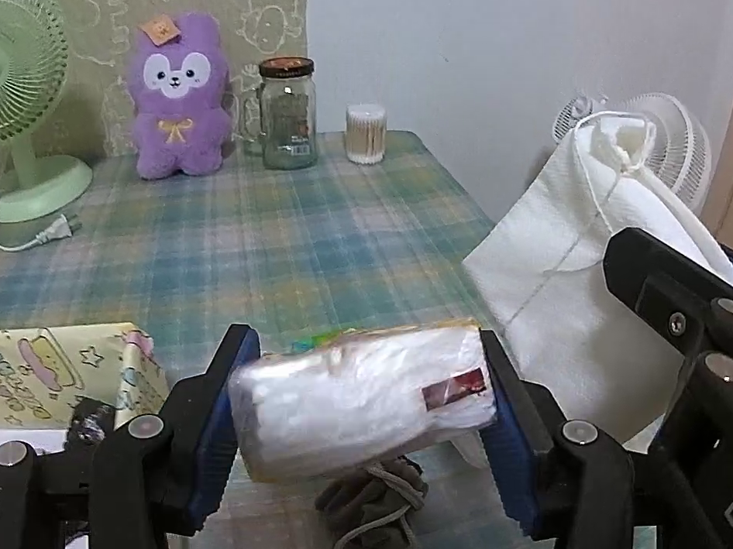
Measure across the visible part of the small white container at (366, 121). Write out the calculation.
True size ≈ 8.1 cm
Opposite edges: (365, 104), (365, 163)
Size in the image = 163 - 104 = 59 px
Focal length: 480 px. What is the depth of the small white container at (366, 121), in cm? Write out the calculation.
Distance = focal length * true size / size in the image = 480 * 8.1 / 59 = 65.9 cm
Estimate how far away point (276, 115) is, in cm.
59.3
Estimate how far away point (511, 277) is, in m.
0.138
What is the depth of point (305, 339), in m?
0.369
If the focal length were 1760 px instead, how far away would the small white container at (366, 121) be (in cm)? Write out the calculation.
Distance = focal length * true size / size in the image = 1760 * 8.1 / 59 = 241.6 cm
